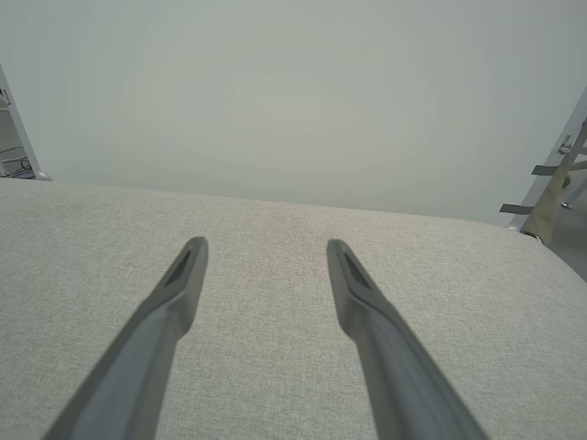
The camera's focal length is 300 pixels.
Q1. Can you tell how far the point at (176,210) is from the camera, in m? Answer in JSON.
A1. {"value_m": 0.418}

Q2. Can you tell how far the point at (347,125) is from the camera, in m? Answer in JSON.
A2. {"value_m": 0.621}

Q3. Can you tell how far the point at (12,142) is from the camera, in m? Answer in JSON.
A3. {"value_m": 1.504}

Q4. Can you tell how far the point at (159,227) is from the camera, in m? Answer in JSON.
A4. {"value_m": 0.374}

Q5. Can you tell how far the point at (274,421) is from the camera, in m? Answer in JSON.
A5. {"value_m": 0.208}

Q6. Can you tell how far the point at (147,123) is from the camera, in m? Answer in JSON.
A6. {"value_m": 0.640}

